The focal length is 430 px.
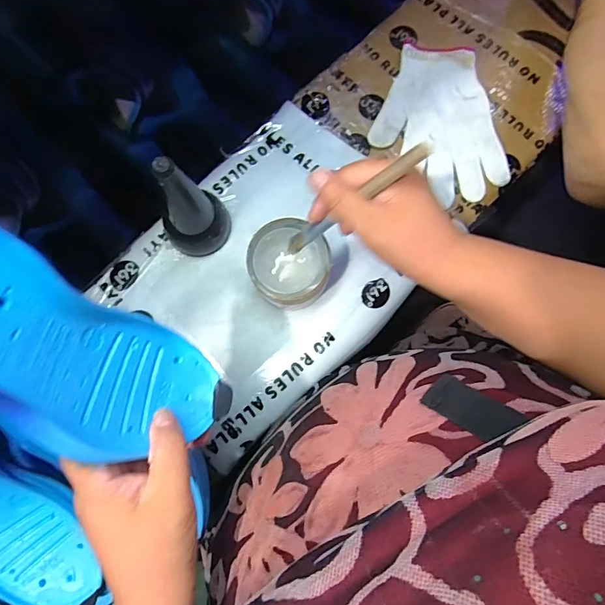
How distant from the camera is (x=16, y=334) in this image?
213mm

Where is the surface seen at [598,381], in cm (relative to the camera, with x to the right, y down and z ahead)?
(19.9, 5.3, 28.7)

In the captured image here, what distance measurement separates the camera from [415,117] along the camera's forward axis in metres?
0.494

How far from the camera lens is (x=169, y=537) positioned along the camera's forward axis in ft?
0.808

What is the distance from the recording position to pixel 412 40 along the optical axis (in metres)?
0.518

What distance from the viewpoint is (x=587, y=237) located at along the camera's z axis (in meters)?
0.568

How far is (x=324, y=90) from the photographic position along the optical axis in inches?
19.75

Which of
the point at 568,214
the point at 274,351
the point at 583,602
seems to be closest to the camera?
the point at 583,602

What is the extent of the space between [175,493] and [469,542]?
16.6cm

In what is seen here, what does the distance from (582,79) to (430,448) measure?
0.350m

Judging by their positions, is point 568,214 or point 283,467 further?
point 568,214

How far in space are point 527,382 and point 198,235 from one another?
12.61 inches

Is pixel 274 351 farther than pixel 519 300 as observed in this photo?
Yes

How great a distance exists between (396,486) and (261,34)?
53.6 centimetres

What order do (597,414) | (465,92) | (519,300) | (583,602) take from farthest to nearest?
(465,92), (519,300), (597,414), (583,602)

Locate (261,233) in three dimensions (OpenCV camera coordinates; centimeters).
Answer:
(-4.0, -6.7, 41.8)

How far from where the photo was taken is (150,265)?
463 millimetres

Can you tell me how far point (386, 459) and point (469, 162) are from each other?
367 mm

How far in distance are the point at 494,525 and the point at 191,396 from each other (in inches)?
8.14

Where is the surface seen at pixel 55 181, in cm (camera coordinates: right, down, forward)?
(-29.8, -14.6, 52.0)

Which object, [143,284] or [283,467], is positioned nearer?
[283,467]

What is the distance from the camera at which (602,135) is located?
360mm

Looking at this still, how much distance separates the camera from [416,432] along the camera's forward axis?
266 mm
